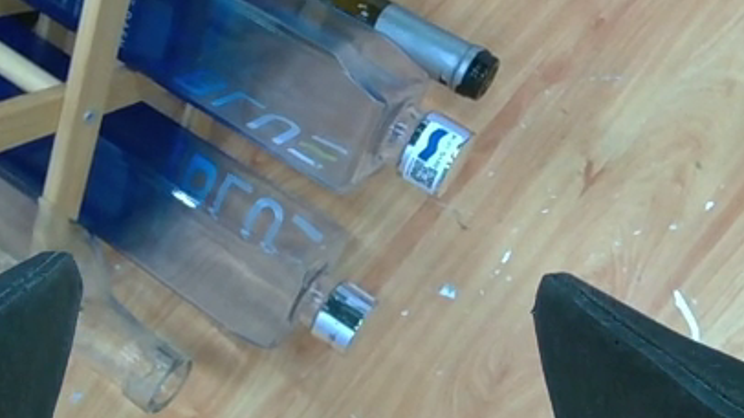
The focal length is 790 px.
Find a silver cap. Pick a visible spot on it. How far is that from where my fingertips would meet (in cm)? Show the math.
Where the fingertips would meet: at (303, 279), depth ~ 14.9 cm
Silver cap: at (349, 305), depth ~ 39.2 cm
Forward = object depth - fingertip depth = 39.2 - 14.9 = 24.3 cm
Right of the fingertips ~ 2.1 cm
Down from the fingertips ~ 4.3 cm
Total distance = sqrt(forward**2 + right**2 + down**2) = sqrt(24.3**2 + 2.1**2 + 4.3**2) = 24.8 cm
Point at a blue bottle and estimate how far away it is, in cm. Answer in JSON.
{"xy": [251, 52], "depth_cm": 36.2}
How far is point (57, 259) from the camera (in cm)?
14.1
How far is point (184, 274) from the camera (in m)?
0.42
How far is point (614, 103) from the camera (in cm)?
50.7
